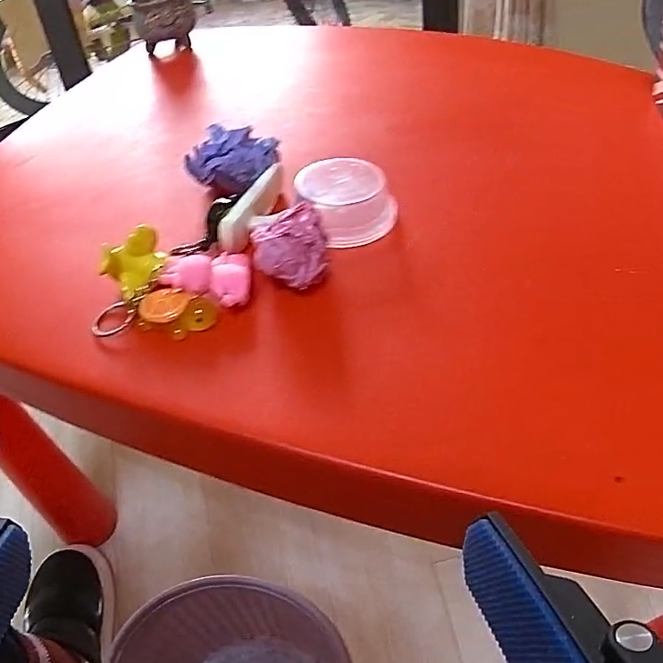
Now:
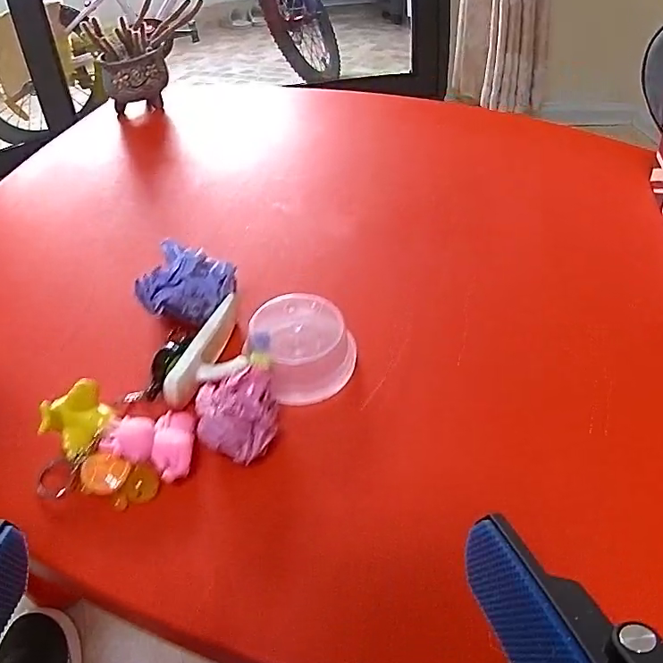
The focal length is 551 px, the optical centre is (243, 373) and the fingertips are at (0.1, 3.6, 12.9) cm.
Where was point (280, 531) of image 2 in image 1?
[338, 346]
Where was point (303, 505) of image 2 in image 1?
[356, 328]
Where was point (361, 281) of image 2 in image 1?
[393, 163]
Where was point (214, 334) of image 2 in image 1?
[262, 193]
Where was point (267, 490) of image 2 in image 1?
[321, 316]
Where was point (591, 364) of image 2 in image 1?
[612, 225]
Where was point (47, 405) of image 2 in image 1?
[108, 250]
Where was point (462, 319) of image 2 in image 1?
[489, 189]
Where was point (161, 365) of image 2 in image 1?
[213, 218]
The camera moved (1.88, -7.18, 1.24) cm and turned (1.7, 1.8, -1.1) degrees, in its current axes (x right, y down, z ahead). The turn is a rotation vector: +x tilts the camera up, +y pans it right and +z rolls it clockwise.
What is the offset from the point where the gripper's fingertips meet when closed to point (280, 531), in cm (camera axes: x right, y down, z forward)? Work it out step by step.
Match in image 1: (338, 346)
Lens distortion: small
With the camera's turn undone = (338, 346) rotated by (-1.7, -1.8, 1.1) degrees = (321, 364)
Shift in y = 364 - 531 = -167 px
Pixels from centre = 364 - 373 = -9 px
Depth = (focal length * move down - pixels from centre * move ahead) / shift = (551 * (-7.18) - (-9) * 1.24) / (-167) = (-3956.18 - (-11.16)) / (-167) = -3945.02 / (-167) = 23.6 cm
Right of the camera ≈ 1.6 cm
Down from the camera ≈ 7.0 cm
Offset = (right, down, depth) - fingertips = (1.6, 7.0, 23.6) - (0.1, 3.6, 12.9) = (1.5, 3.4, 10.7) cm
Between the fingers? no
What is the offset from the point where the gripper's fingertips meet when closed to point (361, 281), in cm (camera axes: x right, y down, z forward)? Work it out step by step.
Match in image 1: (393, 163)
Lens distortion: too large to triangulate
Depth by eye ≈ 32.7 cm
Right of the camera ≈ 7.2 cm
Down from the camera ≈ -5.6 cm
Offset = (right, down, depth) - fingertips = (7.2, -5.6, 32.7) - (0.1, 3.6, 12.9) = (7.1, -9.2, 19.8) cm
Between the fingers? no
